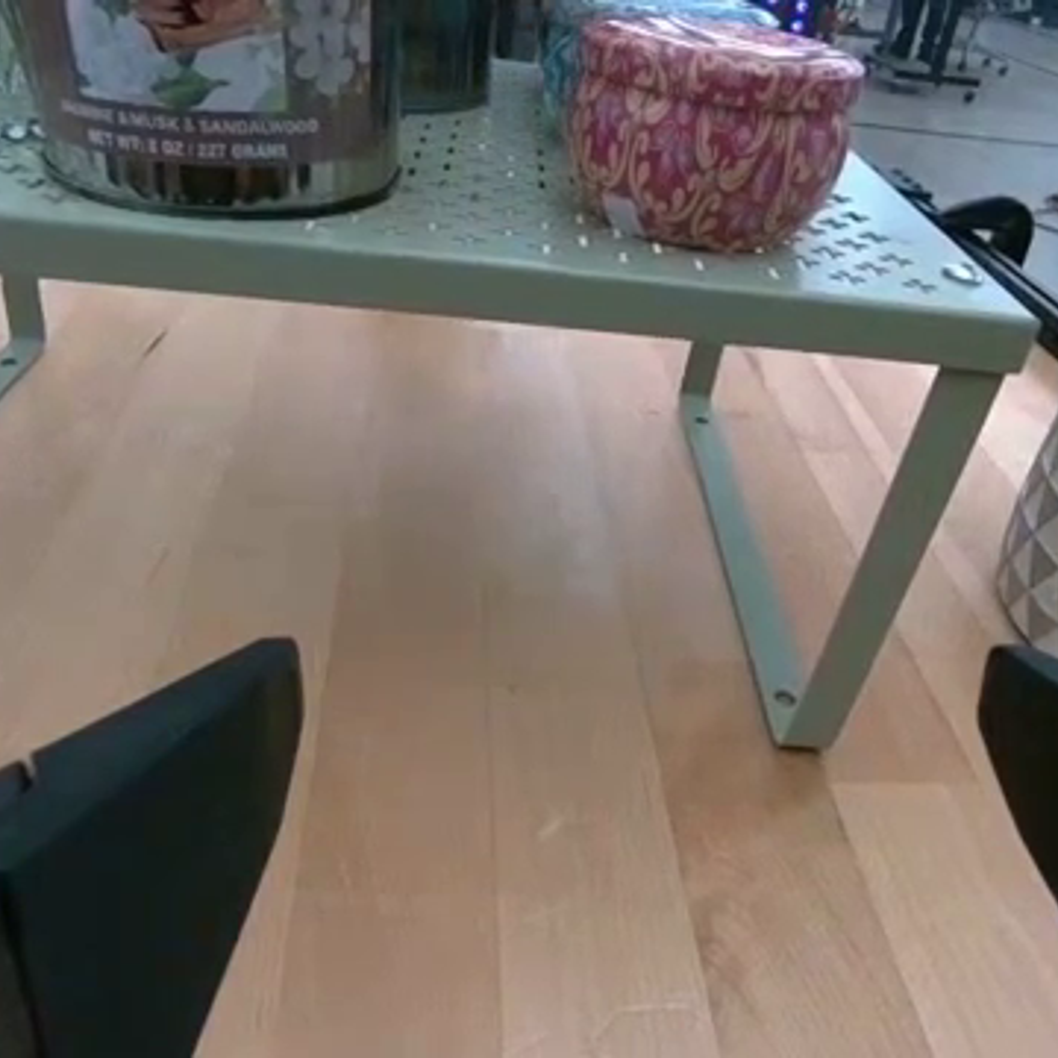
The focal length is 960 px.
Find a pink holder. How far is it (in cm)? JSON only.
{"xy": [706, 121], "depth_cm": 18.6}
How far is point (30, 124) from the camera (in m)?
0.218
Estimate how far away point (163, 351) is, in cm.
41.5
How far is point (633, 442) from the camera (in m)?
0.405
